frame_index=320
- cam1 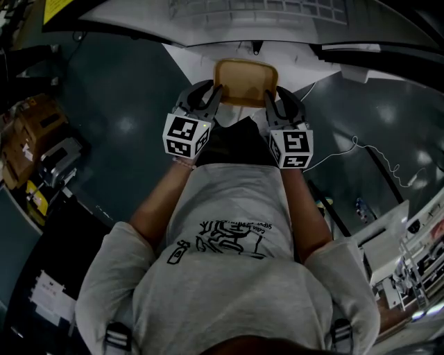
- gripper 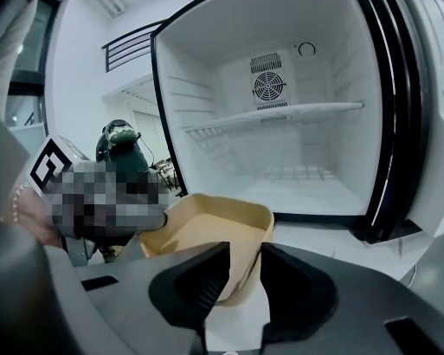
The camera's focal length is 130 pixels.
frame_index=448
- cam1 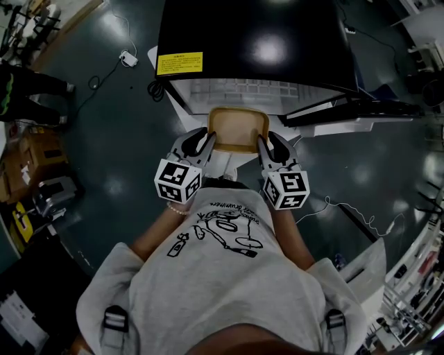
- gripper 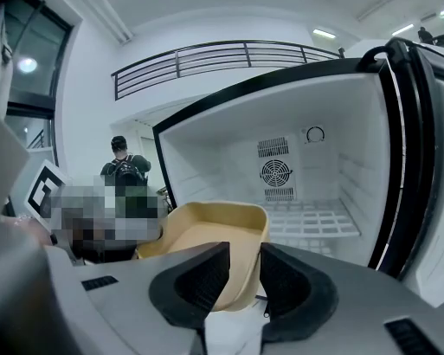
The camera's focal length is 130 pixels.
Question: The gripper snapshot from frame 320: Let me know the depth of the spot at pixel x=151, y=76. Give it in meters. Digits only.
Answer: 2.153

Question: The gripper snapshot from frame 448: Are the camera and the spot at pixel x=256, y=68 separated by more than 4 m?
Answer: no

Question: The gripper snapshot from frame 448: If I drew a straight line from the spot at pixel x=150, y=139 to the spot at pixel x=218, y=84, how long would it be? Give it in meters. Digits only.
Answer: 2.995

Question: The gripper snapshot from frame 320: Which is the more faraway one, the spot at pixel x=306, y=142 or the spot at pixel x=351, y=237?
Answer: spot at pixel x=306, y=142

